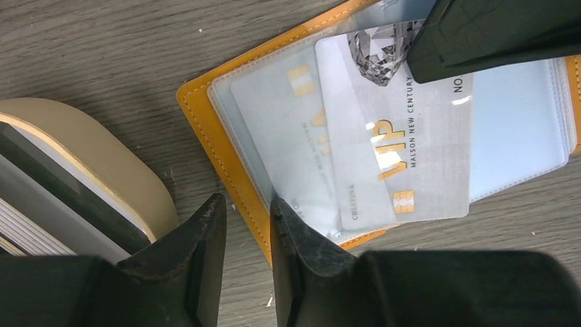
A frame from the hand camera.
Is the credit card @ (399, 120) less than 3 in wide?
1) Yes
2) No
1
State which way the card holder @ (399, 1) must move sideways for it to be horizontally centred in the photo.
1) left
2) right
1
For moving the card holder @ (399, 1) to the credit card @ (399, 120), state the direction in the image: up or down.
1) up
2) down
2
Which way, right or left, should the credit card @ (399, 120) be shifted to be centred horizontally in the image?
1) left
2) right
1
